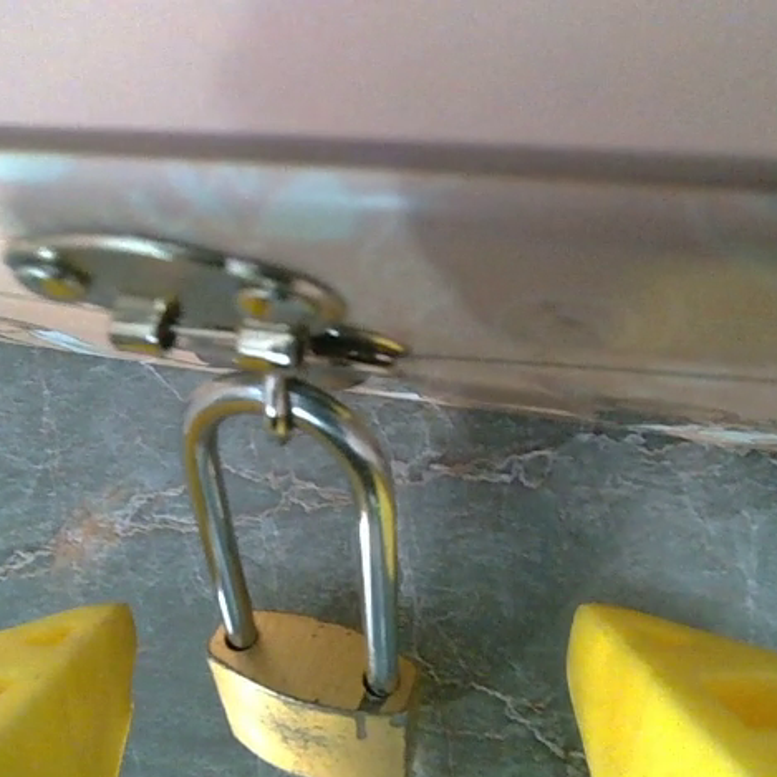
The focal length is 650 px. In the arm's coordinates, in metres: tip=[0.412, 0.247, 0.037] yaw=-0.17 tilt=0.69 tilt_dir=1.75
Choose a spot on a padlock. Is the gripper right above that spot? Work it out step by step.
Padlock: at (308, 711)
Going straight down, the gripper lands at: (355, 634)
Gap right in the picture: about -0.005 m
Gap up in the picture: about -0.009 m
Picture right, in the arm's axes = (cos(yaw), sin(yaw)) = (cos(-0.17), sin(-0.17)) = (0.986, -0.169)
Picture up, in the arm's axes = (-sin(yaw), cos(yaw)) = (0.169, 0.986)
Move = gap right * picture right + gap up * picture up = -0.005 * (0.986, -0.169) + (-0.009) * (0.169, 0.986) = (-0.006, -0.008) m
New position = tip + move = (0.412, 0.247) + (-0.006, -0.008) = (0.406, 0.239) m
Distance to move = sqrt((-0.006)^2 + (-0.008)^2) = 0.010 m
Lined up (within 0.02 m)? 0.010 < 0.02, so yes
